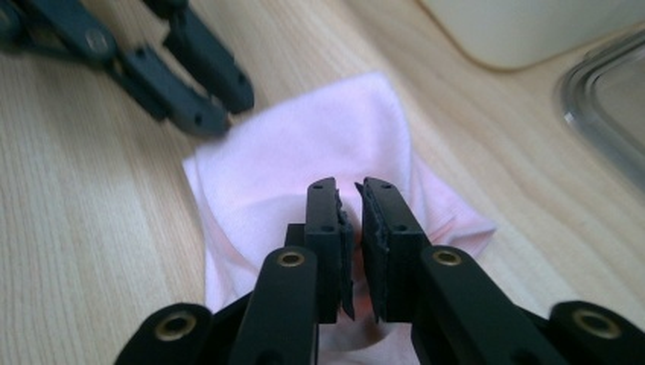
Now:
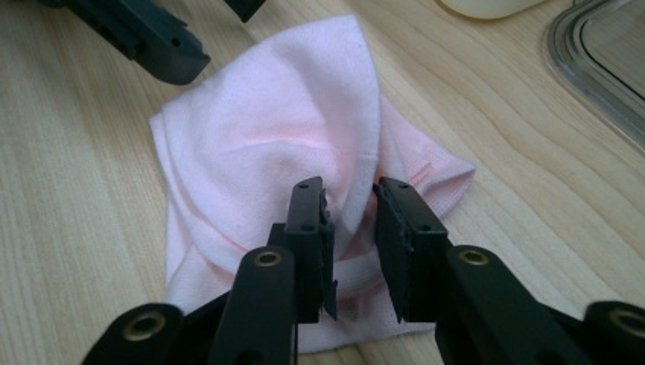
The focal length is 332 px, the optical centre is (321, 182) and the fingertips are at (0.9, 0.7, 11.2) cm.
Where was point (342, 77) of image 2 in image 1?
[374, 127]
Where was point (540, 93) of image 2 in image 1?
[552, 144]
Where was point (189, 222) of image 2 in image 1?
[227, 260]
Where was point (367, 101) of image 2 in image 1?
[399, 149]
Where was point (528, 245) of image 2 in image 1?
[541, 292]
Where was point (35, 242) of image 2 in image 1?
[78, 269]
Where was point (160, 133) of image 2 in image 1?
[193, 172]
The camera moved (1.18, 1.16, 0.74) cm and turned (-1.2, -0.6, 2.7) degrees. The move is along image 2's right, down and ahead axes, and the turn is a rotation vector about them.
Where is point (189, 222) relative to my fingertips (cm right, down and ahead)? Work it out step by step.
Match in image 1: (227, 260)
Lens distortion: small
Corrected for the turn = (227, 260) rotated by (1.2, 0.6, -2.7) degrees = (235, 257)
Disparity in x = 235 − 189 = 46 px
Pixels from centre = 235 − 321 = -86 px
Depth = (focal length × move right − pixels from centre × move ahead) / disparity = (332 × 1.18 − (-86) × 0.74) / 46 = (391.76 − (-63.64)) / 46 = 455.4 / 46 = 9.9 cm
Right of the camera = (x − centre x) × depth / focal length = (189 − 321) × 9.9 / 332 = -3.9 cm
Down from the camera = (y − centre y) × depth / focal length = (222 − 182) × 9.9 / 332 = 1.2 cm
From the fingertips = (right, down, depth) − fingertips = (-3.9, 1.2, 9.9) − (0.9, 0.7, 11.2) = (-4.8, 0.5, -1.3) cm
Between the fingers? maybe
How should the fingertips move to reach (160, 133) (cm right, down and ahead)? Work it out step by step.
Match in image 1: (193, 172)
Lens distortion: small
Corrected for the turn = (193, 172) rotated by (1.2, 0.6, -2.7) degrees = (196, 171)
Disparity in y = 171 − 133 = 38 px
Pixels from centre = 171 − 182 = -11 px
Depth = (focal length × move down − pixels from centre × move ahead) / disparity = (332 × 1.16 − (-11) × 0.74) / 38 = (385.12 − (-8.14)) / 38 = 393.26 / 38 = 10.3 cm
Right of the camera = (x − centre x) × depth / focal length = (160 − 321) × 10.3 / 332 = -5.0 cm
Down from the camera = (y − centre y) × depth / focal length = (133 − 182) × 10.3 / 332 = -1.5 cm
From the fingertips = (right, down, depth) − fingertips = (-5.0, -1.5, 10.3) − (0.9, 0.7, 11.2) = (-5.9, -2.2, -0.9) cm
Between the fingers? no
